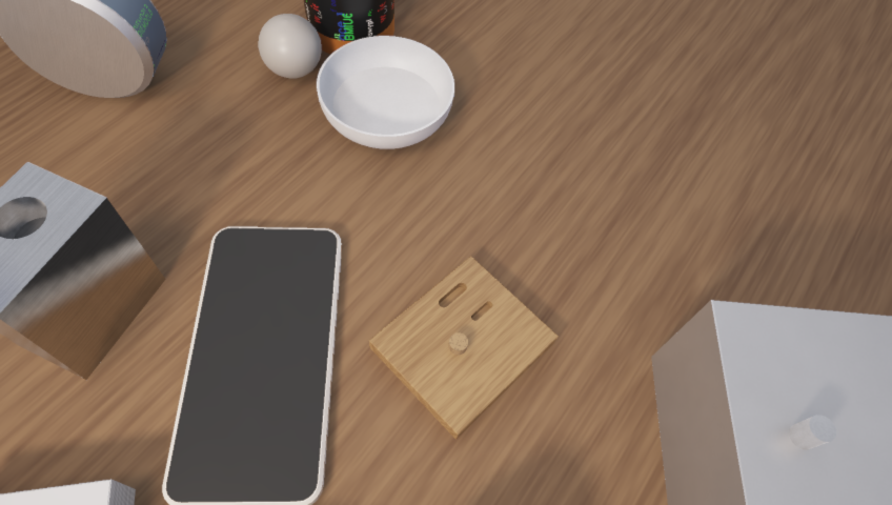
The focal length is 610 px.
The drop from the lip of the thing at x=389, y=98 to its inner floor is 0.02 meters.
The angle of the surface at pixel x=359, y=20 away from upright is 0 degrees.
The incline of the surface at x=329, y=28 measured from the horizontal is 90 degrees.
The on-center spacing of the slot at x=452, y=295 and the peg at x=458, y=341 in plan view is 0.03 meters.
